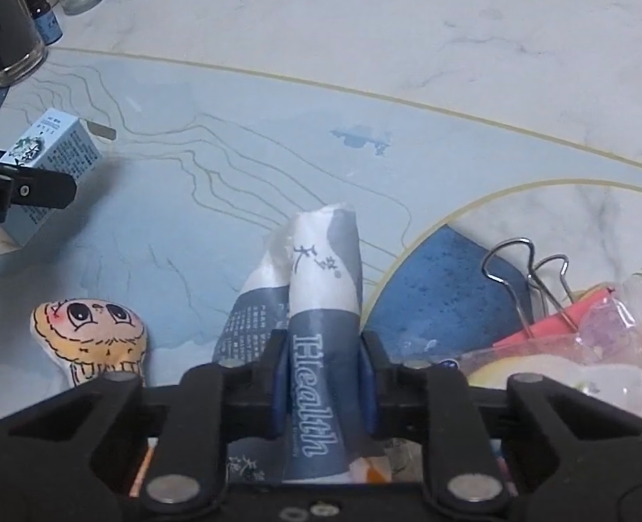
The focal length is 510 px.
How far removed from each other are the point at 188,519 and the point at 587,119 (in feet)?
1.03

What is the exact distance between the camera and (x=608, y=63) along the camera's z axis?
12.28 inches

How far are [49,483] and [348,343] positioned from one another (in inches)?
3.26

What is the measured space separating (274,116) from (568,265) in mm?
195

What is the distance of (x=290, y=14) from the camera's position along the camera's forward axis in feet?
1.26

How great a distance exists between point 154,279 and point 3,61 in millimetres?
299

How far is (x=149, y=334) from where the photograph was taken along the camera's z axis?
233 mm

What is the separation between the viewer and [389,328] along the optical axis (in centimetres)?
22.2

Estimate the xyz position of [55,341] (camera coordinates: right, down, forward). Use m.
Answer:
(-0.107, 0.034, 0.185)

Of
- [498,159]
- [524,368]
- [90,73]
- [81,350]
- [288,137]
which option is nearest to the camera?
[524,368]

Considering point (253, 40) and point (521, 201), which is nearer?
point (521, 201)

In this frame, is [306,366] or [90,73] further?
[90,73]

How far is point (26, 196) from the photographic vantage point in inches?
8.11

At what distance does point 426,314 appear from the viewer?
0.22 meters

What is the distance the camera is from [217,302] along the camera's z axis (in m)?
0.24

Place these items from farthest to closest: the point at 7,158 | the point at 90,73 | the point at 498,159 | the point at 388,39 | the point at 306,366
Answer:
the point at 90,73, the point at 388,39, the point at 498,159, the point at 7,158, the point at 306,366

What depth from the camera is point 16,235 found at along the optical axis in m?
0.22

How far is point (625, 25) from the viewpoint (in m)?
0.34

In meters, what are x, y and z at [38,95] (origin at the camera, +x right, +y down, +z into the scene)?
(-0.240, -0.136, 0.369)

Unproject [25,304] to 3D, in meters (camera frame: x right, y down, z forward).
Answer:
(-0.163, 0.027, 0.249)

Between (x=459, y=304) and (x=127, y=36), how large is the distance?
36.7cm

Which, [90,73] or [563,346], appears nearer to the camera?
[563,346]

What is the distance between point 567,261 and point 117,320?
0.690ft
